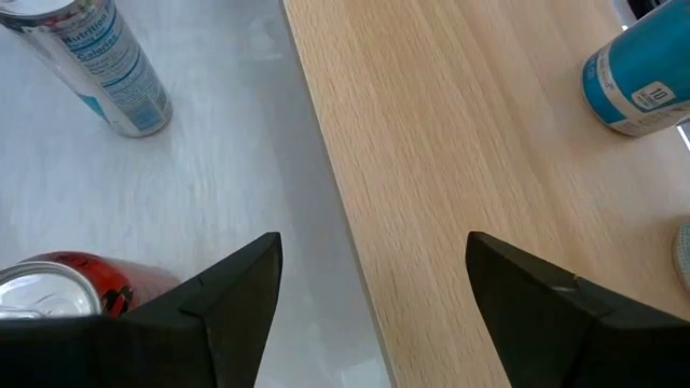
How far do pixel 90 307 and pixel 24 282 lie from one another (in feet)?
0.091

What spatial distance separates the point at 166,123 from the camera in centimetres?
29.5

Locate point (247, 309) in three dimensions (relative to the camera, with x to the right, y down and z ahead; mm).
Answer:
(-20, 25, 75)

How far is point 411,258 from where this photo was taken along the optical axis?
151mm

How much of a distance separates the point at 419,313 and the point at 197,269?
192mm

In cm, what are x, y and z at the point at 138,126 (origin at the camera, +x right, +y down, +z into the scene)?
(-15.8, -5.2, 26.8)

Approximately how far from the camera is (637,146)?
0.631 feet

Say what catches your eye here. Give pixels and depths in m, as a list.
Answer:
- slim can (102,59): 0.199 m

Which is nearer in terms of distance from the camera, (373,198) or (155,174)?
(373,198)

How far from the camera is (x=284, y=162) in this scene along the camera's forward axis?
30.5cm

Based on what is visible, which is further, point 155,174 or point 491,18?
point 155,174

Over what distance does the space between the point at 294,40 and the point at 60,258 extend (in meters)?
0.144

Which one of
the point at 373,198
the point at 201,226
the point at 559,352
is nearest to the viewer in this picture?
the point at 559,352

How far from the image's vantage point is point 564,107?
0.619ft

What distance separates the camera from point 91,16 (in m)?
0.177

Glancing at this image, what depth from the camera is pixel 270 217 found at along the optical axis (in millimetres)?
291

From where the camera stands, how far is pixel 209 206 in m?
0.285

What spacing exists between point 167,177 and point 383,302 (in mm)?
221
